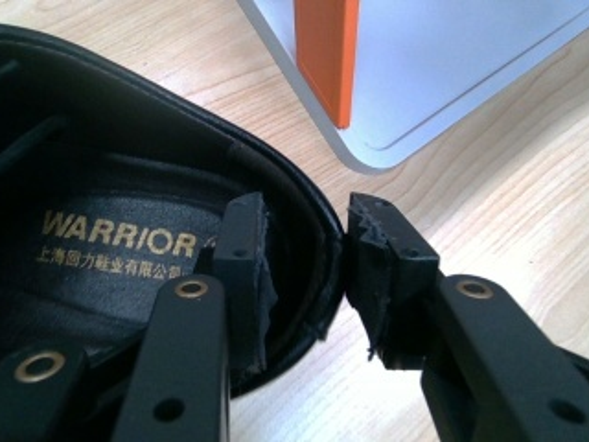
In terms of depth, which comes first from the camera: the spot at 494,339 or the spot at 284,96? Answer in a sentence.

For the spot at 494,339 versus the spot at 284,96, closer to the camera is the spot at 494,339.

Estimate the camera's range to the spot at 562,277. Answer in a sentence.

In this image, the depth of the spot at 562,277 is roughly 25.0 cm.

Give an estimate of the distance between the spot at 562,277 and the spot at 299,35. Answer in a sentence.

The spot at 562,277 and the spot at 299,35 sit about 20.9 cm from each other.

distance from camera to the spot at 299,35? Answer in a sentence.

The distance between the lens and the spot at 299,35 is 18.3 cm.

